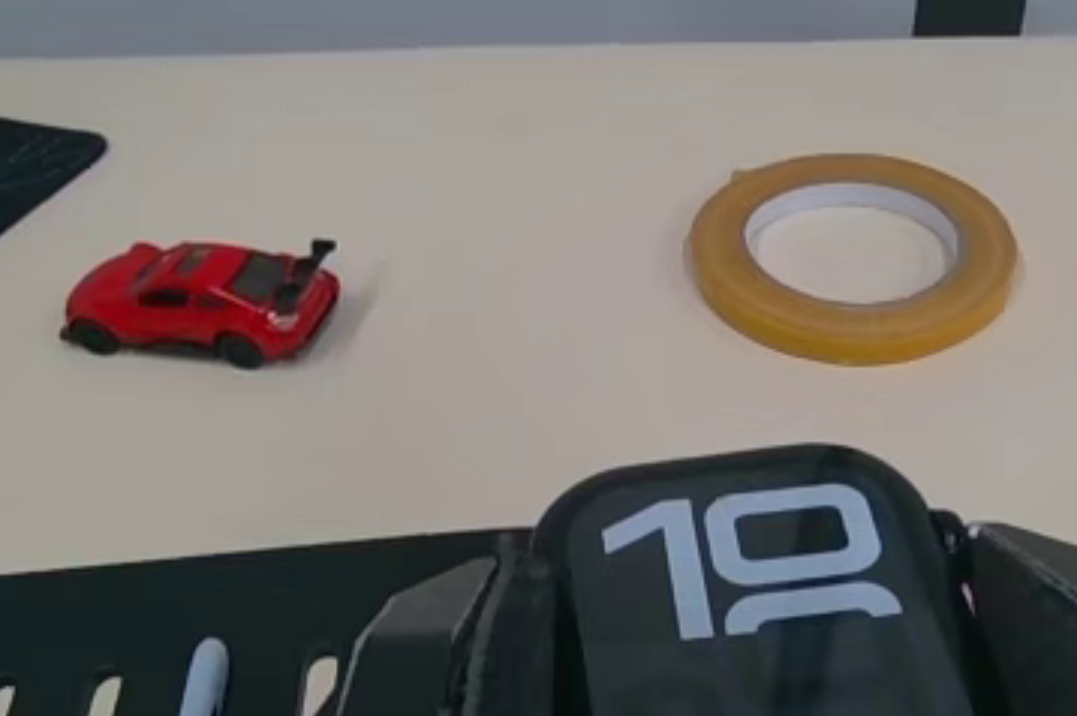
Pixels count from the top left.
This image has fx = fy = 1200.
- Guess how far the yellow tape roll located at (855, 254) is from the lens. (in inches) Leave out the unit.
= 17.4
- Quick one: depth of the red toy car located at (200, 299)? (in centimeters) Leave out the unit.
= 41.8
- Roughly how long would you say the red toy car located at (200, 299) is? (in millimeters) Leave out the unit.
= 99
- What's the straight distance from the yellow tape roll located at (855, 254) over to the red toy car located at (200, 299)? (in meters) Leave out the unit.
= 0.237
